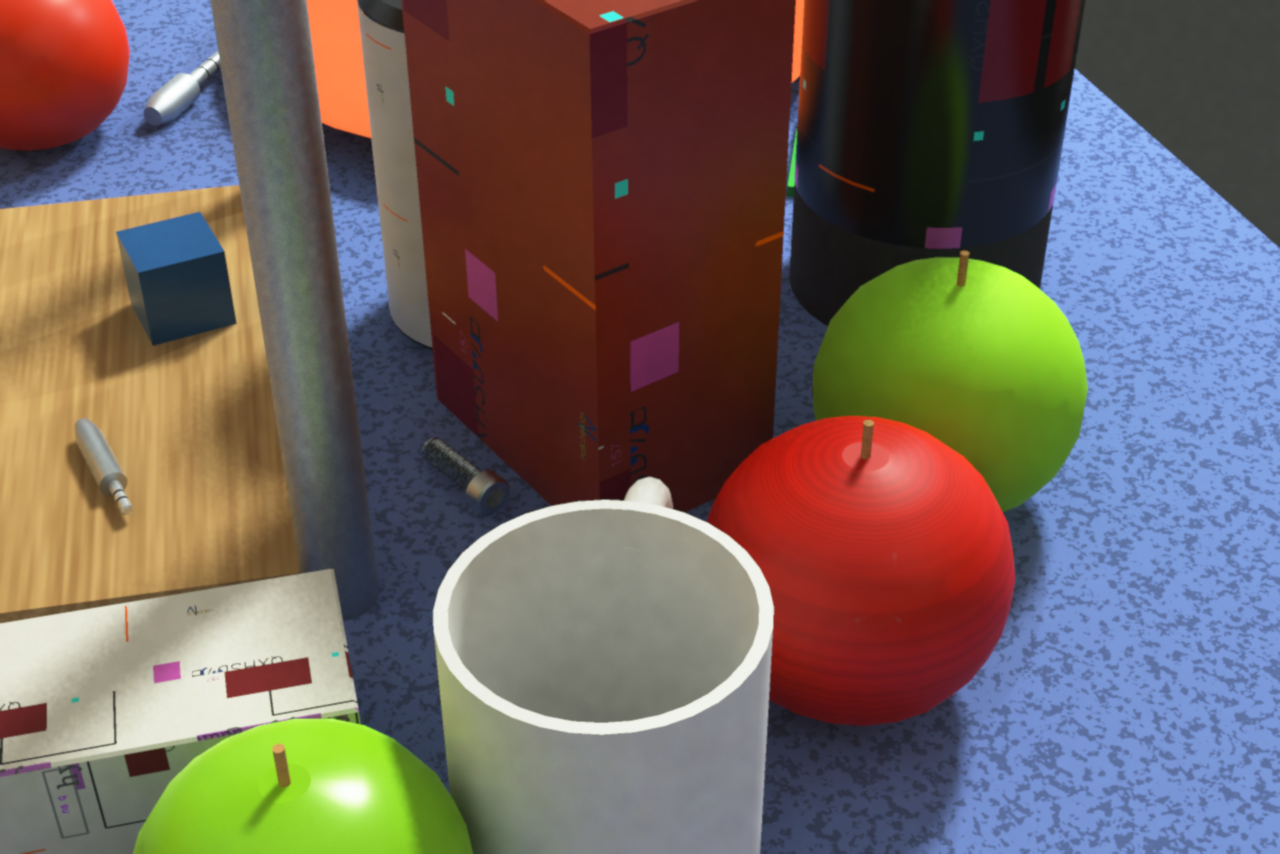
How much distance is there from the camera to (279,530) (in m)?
0.514

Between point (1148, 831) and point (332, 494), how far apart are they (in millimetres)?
223

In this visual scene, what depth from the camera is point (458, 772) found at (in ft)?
1.280

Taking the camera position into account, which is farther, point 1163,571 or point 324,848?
point 1163,571

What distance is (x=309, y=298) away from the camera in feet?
1.430

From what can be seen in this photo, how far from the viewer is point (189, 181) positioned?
69.5cm

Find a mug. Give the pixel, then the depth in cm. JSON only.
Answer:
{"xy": [606, 655], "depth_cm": 44.0}

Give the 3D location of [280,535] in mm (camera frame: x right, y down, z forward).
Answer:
(-102, 31, 512)

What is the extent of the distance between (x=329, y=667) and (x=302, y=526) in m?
0.063

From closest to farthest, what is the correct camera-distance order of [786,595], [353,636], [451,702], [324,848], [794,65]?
[324,848], [451,702], [786,595], [353,636], [794,65]

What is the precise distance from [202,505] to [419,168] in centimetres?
11.7

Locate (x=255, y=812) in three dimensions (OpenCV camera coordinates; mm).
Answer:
(-77, 77, 359)

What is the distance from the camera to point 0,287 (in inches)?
24.26

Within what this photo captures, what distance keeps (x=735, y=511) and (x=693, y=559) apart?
3.4cm

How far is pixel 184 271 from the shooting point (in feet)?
1.896

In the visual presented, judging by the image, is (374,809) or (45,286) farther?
(45,286)

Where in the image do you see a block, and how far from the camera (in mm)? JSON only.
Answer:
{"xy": [177, 278], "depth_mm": 578}

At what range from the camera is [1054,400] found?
493 millimetres

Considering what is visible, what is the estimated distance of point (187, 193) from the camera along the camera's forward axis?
0.667m
